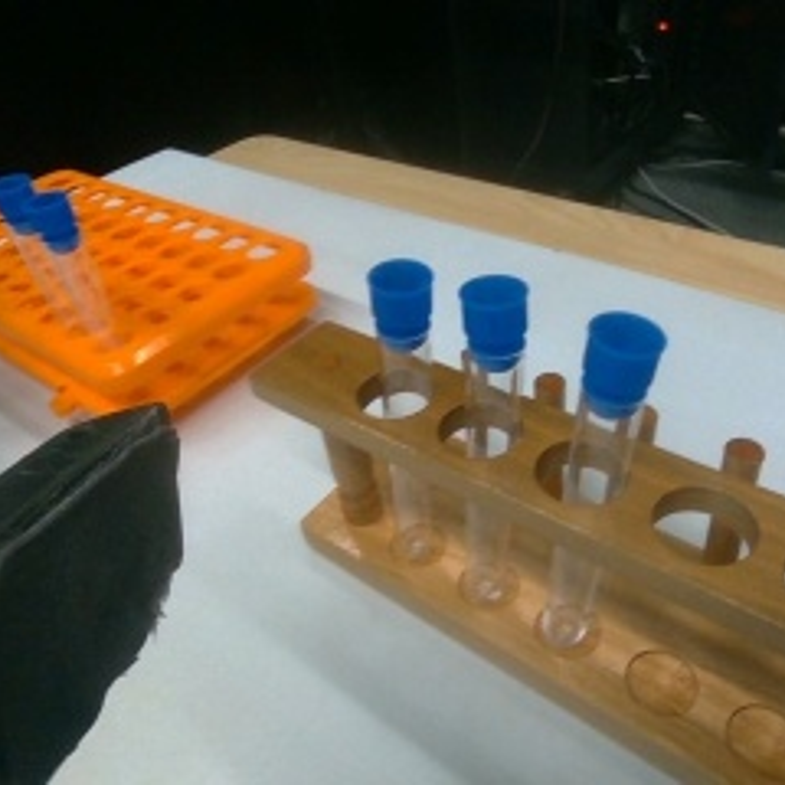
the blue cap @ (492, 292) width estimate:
0.5 inches
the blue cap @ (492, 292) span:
0.9 inches
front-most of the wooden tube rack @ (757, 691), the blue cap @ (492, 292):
the blue cap
